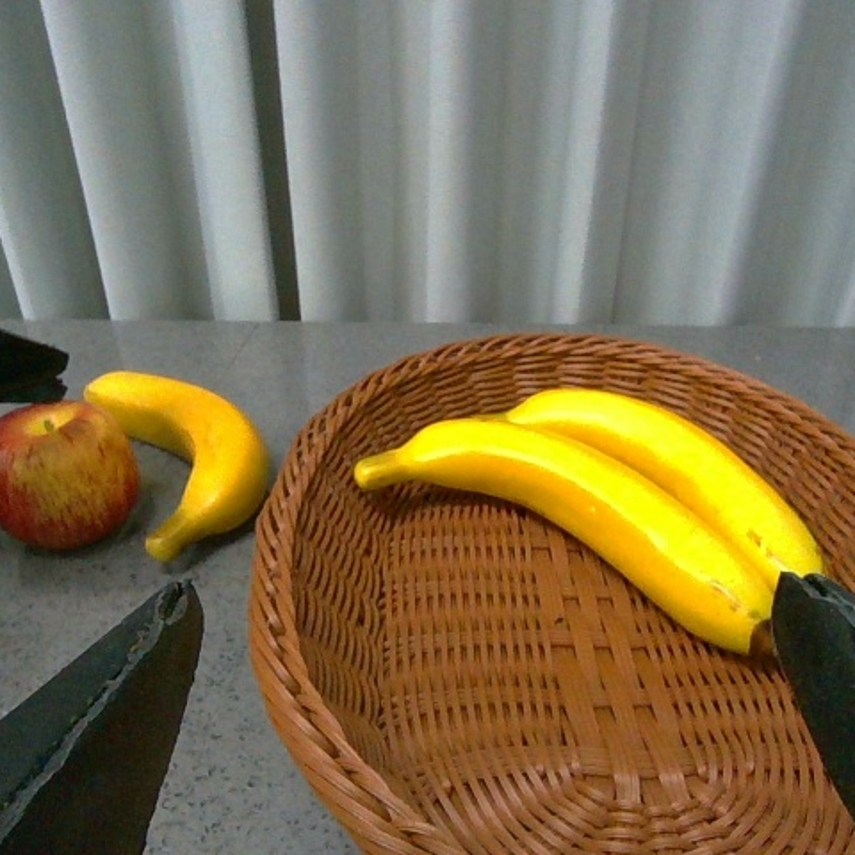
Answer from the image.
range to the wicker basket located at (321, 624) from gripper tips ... 17.1 centimetres
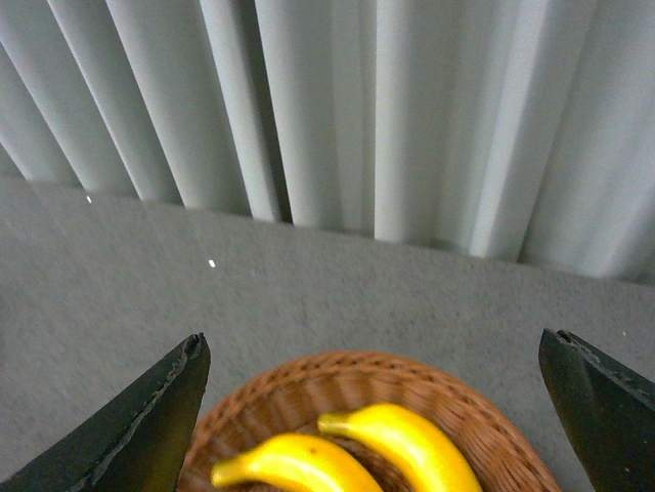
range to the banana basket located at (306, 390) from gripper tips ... 22.6 centimetres
